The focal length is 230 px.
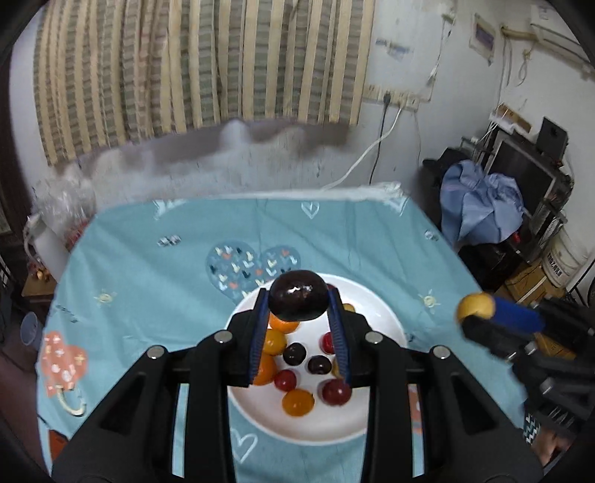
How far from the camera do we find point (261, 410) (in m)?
0.217

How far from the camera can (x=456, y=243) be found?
0.969m

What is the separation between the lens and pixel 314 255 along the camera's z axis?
422 mm

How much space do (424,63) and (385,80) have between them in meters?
0.267

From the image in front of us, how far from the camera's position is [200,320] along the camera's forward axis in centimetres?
31.2

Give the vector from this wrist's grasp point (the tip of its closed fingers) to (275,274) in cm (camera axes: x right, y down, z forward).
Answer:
(-3.7, 3.2, 26.3)

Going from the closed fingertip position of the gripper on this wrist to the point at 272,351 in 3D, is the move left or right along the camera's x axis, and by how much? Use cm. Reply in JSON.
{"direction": "left", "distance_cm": 3.2}

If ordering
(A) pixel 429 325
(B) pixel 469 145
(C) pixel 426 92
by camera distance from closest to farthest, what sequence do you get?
1. (A) pixel 429 325
2. (C) pixel 426 92
3. (B) pixel 469 145

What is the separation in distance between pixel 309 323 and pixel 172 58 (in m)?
0.793

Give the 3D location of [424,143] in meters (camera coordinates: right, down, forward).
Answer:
(0.708, -0.512, 1.057)

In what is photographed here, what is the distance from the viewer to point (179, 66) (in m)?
0.487

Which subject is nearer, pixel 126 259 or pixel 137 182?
pixel 126 259

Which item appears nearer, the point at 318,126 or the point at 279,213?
the point at 279,213

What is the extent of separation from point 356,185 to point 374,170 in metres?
0.128

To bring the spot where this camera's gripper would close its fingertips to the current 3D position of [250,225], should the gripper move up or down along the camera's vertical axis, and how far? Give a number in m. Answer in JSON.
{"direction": "up", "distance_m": 0.056}

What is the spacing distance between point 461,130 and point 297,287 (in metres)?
1.505

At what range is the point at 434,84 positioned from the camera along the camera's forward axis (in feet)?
2.720

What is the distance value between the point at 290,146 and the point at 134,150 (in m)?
0.711

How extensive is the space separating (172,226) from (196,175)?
58.8 centimetres

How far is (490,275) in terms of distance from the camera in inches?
30.05

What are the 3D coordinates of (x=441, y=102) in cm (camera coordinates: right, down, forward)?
(78.4, -72.2, 89.7)

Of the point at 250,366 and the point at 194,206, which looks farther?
the point at 194,206

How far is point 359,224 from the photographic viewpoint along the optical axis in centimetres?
50.0

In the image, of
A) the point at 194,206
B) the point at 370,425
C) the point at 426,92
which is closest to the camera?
the point at 370,425

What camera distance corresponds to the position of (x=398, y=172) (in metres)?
1.163

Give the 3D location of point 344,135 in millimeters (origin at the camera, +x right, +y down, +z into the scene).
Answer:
(220, -463, 970)

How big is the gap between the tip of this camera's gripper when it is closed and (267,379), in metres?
0.182
